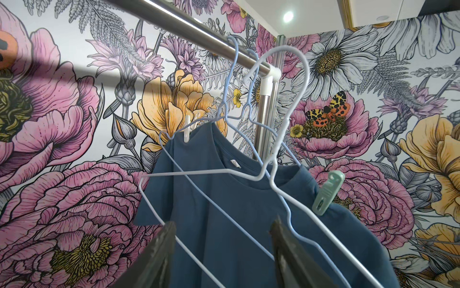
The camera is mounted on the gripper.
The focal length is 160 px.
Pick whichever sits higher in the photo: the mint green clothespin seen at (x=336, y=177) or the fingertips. The mint green clothespin seen at (x=336, y=177).
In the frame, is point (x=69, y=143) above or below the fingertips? Above.
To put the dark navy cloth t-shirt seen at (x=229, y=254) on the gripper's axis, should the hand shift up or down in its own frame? Down.
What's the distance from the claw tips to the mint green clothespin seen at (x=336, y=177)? 12.8cm.
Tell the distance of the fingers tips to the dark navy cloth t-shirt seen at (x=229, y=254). 25.4cm.
